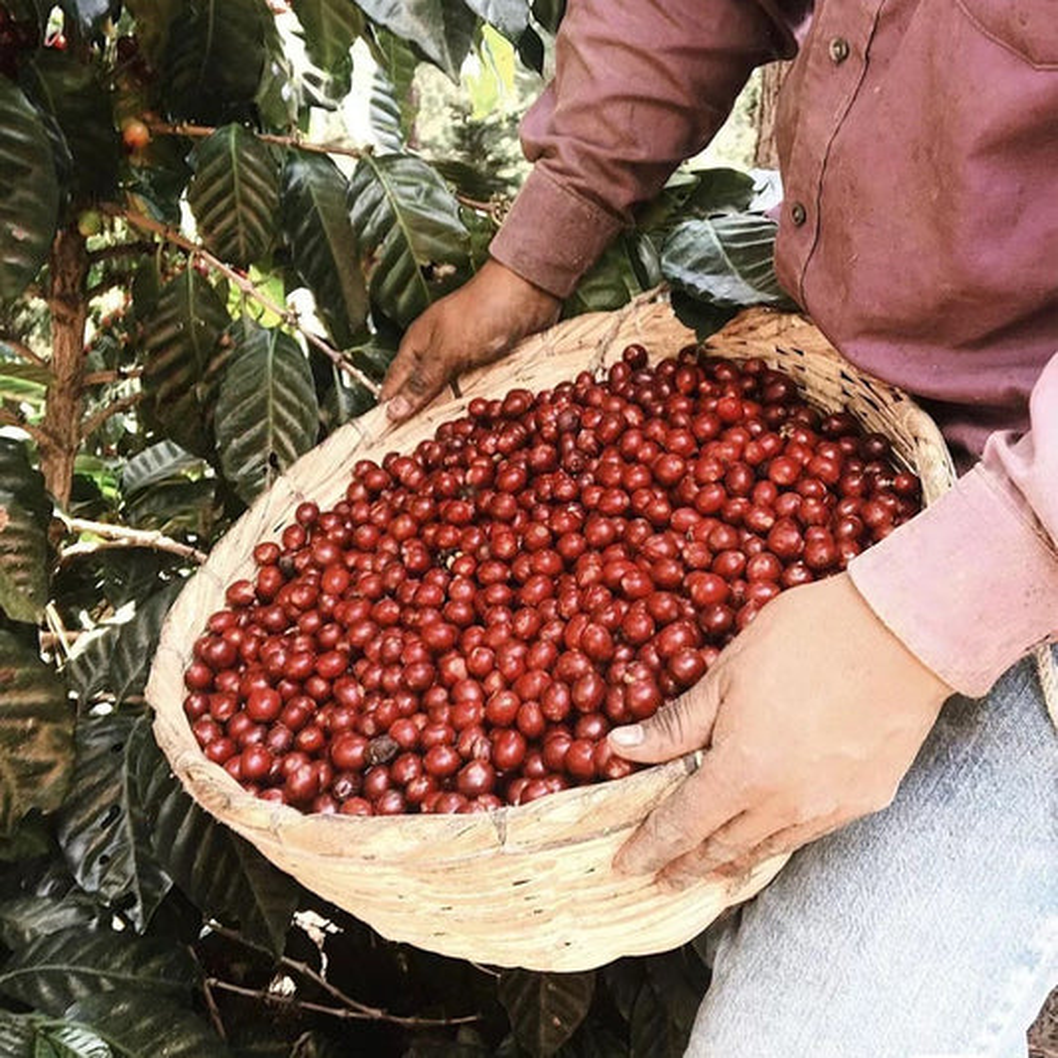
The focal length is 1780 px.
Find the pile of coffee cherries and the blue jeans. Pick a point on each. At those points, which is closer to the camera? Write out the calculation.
Pile of coffee cherries: pixel (530, 584), depth ≈ 101.0 cm
Blue jeans: pixel (910, 908), depth ≈ 85.9 cm
Compare the depths: 85.9 < 101.0
Closer: blue jeans
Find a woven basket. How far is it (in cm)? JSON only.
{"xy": [552, 836], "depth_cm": 78.6}
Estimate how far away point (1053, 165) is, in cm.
83.5
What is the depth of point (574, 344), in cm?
115.2
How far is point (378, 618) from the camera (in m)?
1.03
